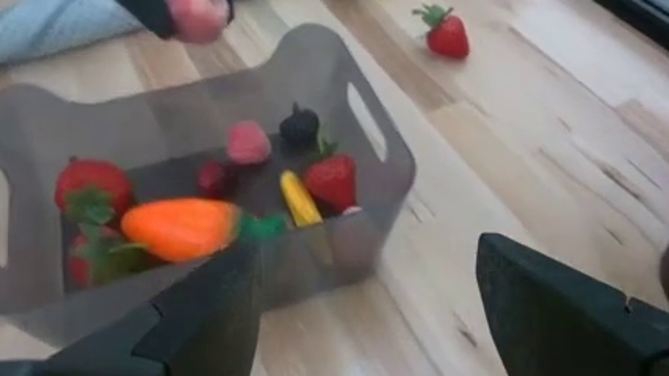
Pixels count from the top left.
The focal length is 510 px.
how far is the strawberry located at column 448, row 44 in front of gripper along the direction its pointing
Answer:
312 mm forward.
From the jaws, how far left or right is the strawberry located at column 448, row 44?
Answer:
Probably 88 mm to the right.
In this picture, the orange carrot is left of the gripper or right?
Answer:
It's left for the orange carrot.
How far is the orange carrot beyond where the jaws currently end, along the gripper axis?
Answer:
138 mm in the pointing direction.
